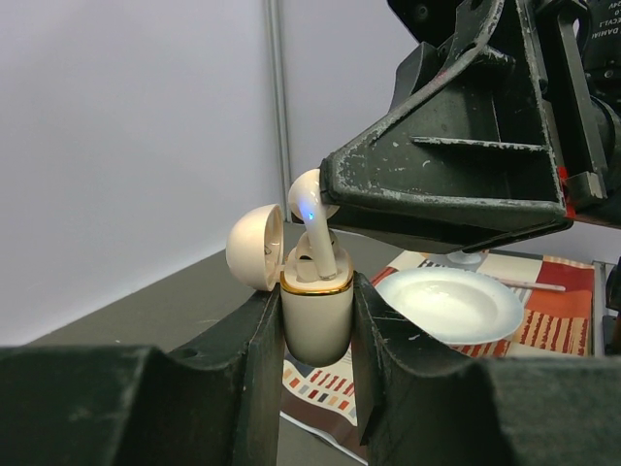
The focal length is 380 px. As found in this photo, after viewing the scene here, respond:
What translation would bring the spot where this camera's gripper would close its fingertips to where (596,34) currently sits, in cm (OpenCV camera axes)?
(14.0, -11.9, 3.9)

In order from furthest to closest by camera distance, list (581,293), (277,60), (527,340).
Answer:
(277,60), (581,293), (527,340)

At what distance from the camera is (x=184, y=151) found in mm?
792

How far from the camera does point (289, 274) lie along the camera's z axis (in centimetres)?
11.4

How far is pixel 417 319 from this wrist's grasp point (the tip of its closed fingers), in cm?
44.6

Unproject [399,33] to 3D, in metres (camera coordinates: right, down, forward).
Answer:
(0.174, -0.415, 0.780)

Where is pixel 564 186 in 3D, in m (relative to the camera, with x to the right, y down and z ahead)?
(0.088, -0.016, 0.132)

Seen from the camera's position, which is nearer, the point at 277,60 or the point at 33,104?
the point at 33,104

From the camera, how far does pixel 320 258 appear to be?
0.110m

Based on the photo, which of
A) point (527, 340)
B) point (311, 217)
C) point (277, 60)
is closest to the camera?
point (311, 217)

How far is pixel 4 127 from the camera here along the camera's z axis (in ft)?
1.758

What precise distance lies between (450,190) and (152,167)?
72.3 cm

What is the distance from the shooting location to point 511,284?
0.650 meters

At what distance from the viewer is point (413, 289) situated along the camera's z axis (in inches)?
23.99

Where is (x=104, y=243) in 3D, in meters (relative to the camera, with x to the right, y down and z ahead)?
(-0.383, 0.017, 0.683)

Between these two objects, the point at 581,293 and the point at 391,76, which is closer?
the point at 581,293

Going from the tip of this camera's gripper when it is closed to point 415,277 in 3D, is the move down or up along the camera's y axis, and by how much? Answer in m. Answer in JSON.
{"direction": "down", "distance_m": 0.053}

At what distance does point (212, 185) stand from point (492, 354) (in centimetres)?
65.7

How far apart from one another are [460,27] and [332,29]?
2.634ft

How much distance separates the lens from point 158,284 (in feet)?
2.427

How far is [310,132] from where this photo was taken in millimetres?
979

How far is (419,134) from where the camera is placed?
0.403 ft

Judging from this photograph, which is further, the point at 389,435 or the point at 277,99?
the point at 277,99

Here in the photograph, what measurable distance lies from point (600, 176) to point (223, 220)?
2.778 ft

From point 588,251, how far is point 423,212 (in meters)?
0.772

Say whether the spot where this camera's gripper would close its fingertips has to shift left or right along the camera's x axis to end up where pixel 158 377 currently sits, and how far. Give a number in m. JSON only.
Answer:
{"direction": "left", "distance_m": 0.017}

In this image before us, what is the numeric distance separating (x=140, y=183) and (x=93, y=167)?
9.1cm
